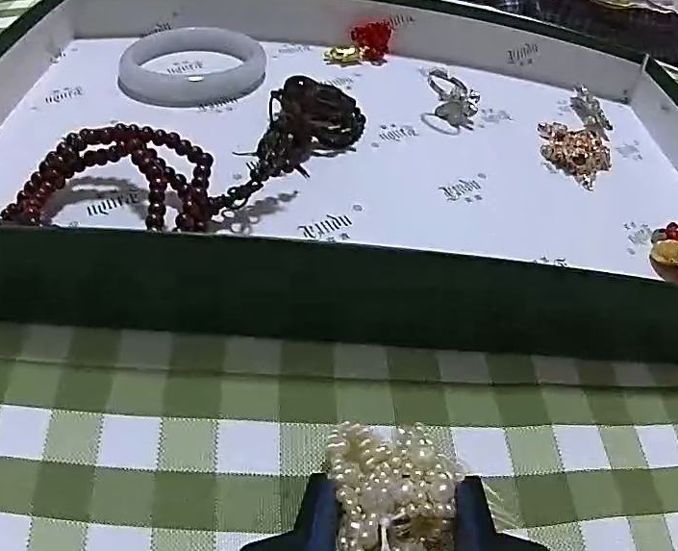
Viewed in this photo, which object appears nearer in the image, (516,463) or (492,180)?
(516,463)

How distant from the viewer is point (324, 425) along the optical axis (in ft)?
0.459

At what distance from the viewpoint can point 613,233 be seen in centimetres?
21.7

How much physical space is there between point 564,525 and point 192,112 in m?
0.203

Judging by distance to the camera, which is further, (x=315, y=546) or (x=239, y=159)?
(x=239, y=159)

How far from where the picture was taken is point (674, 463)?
0.468 ft

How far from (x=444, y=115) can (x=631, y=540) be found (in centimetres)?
19.4

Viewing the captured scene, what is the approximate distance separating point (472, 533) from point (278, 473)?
0.051 m

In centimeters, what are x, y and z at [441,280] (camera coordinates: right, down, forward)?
(2.4, 0.1, 14.1)

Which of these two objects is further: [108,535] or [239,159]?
[239,159]

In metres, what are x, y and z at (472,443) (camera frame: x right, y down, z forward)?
(0.033, 0.042, 0.141)

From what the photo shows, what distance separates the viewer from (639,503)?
0.434 ft

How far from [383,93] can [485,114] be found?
0.161ft

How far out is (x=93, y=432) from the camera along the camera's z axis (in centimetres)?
13.0

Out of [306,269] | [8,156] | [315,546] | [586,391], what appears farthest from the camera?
[8,156]

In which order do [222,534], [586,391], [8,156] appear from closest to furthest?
[222,534]
[586,391]
[8,156]

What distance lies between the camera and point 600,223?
0.719 ft

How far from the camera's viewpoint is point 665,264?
206mm

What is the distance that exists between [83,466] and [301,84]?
17.1 centimetres

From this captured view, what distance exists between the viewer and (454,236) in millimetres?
198

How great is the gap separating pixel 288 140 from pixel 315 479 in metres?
0.132

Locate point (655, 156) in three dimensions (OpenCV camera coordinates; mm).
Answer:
(163, -67, 276)

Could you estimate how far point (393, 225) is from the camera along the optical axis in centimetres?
19.7
